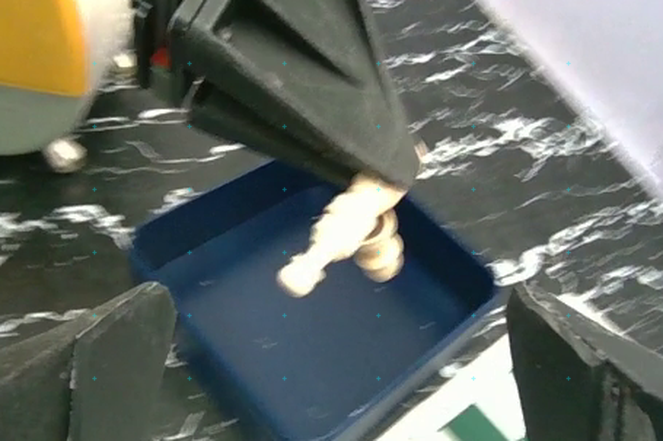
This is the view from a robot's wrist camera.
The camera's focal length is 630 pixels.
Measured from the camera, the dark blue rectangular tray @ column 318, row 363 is 42.1 centimetres away.
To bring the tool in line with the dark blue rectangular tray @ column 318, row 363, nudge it left.
